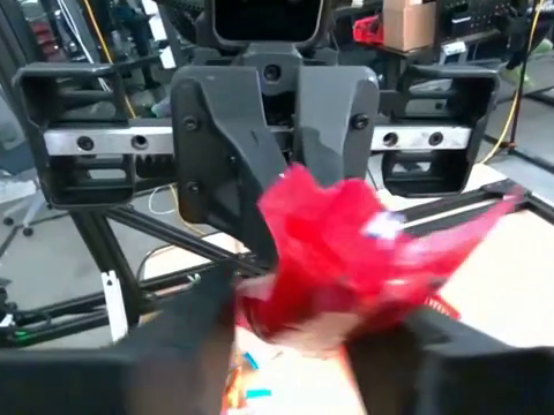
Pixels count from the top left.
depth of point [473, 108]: 16 cm
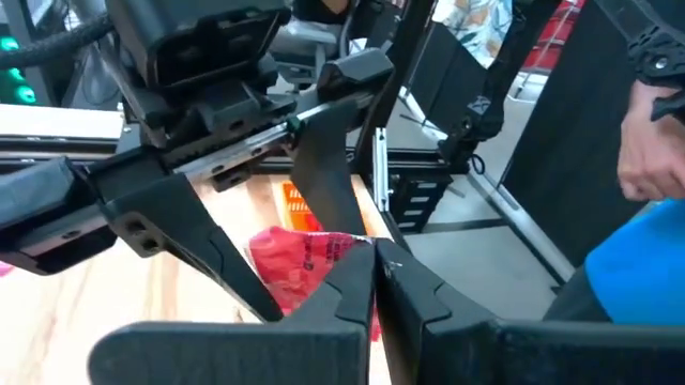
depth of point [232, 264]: 14 cm
